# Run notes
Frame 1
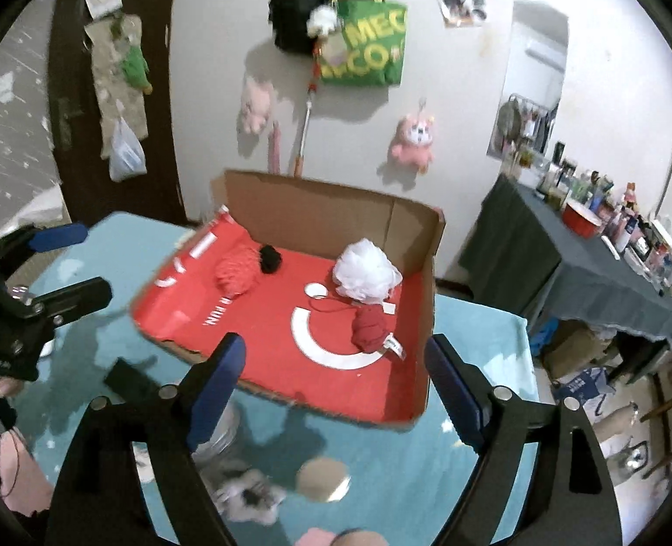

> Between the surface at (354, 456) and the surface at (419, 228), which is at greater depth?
surface at (419, 228)
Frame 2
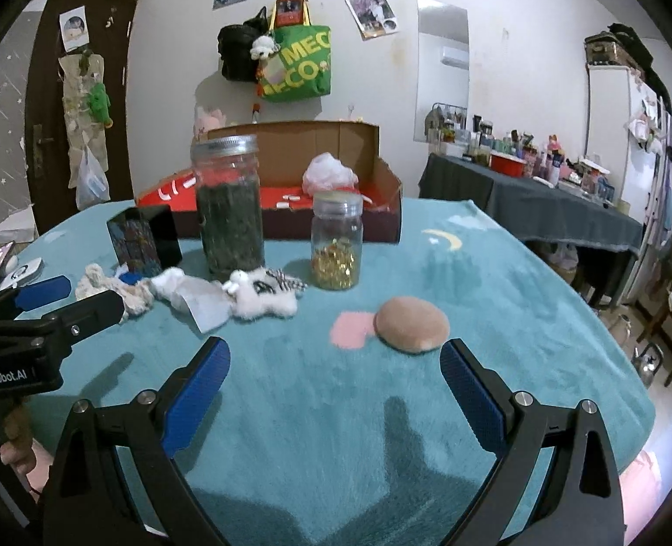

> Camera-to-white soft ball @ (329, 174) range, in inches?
17.3
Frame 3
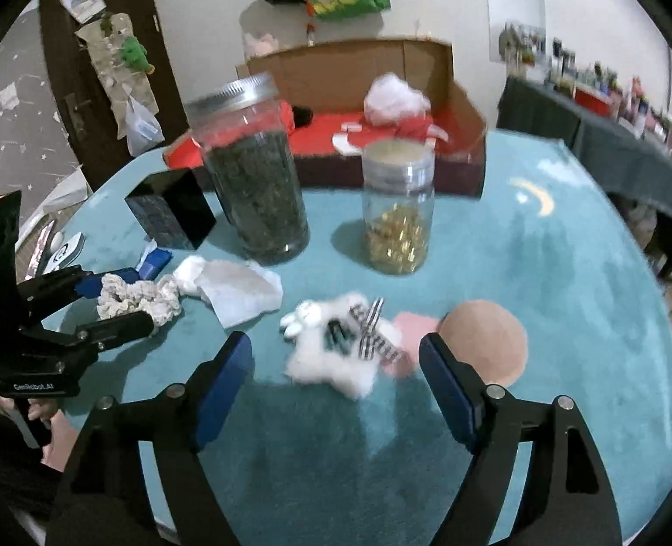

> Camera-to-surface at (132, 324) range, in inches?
4.9
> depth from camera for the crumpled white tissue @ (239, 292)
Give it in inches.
6.1
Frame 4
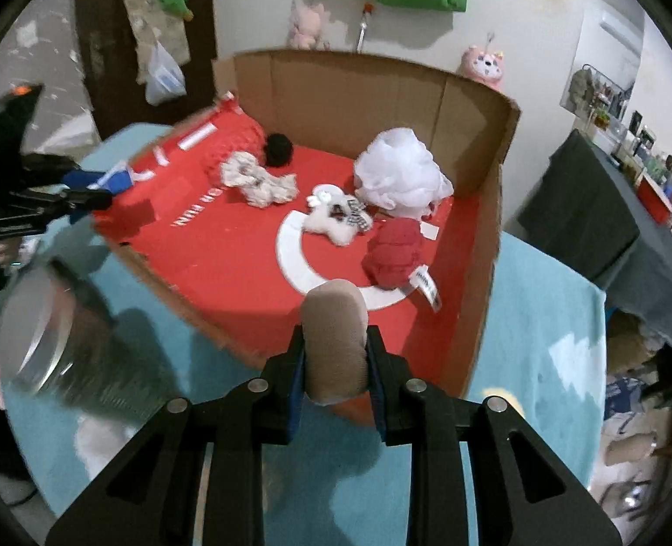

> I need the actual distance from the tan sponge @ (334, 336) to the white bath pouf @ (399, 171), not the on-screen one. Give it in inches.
6.8
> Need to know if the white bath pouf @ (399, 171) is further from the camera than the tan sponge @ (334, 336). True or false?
True.
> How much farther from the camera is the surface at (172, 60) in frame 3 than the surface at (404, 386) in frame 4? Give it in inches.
37.0
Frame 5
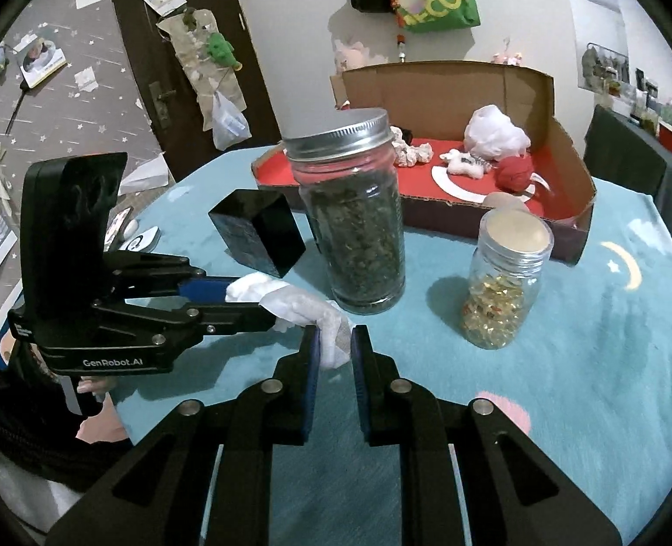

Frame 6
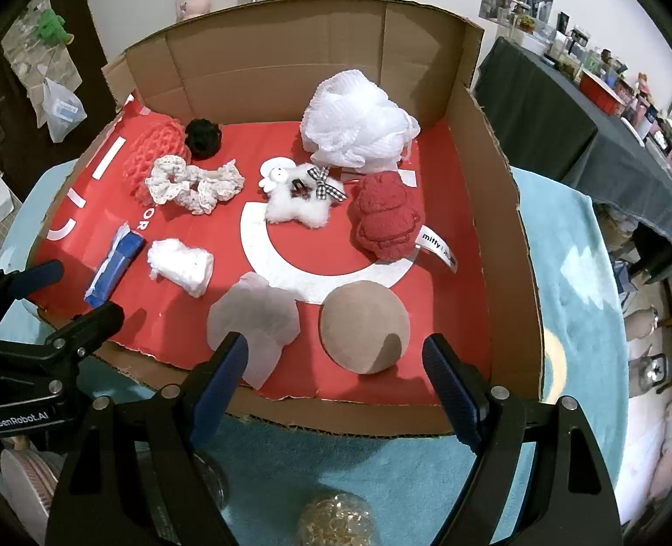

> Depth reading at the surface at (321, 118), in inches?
7.0
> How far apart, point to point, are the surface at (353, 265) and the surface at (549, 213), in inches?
8.6
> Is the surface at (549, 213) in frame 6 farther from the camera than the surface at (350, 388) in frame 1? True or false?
False.
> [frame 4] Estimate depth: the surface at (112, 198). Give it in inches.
6.4
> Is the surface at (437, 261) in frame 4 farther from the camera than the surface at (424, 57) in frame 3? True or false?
False.
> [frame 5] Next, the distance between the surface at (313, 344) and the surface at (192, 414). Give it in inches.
2.1
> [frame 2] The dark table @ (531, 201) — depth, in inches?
27.3
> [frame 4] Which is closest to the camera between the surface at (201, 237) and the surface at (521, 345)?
surface at (521, 345)
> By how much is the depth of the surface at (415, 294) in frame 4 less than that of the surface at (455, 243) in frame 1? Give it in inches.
42.9
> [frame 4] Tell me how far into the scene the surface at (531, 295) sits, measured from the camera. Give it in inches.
8.5
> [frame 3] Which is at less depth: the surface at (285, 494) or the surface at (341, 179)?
surface at (285, 494)
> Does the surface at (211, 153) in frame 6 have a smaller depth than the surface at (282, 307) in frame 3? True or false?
False.
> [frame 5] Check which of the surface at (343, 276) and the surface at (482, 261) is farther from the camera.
surface at (343, 276)
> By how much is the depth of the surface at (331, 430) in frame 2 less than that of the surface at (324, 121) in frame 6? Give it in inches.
2.3
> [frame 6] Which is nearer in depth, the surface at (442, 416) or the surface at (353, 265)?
surface at (442, 416)
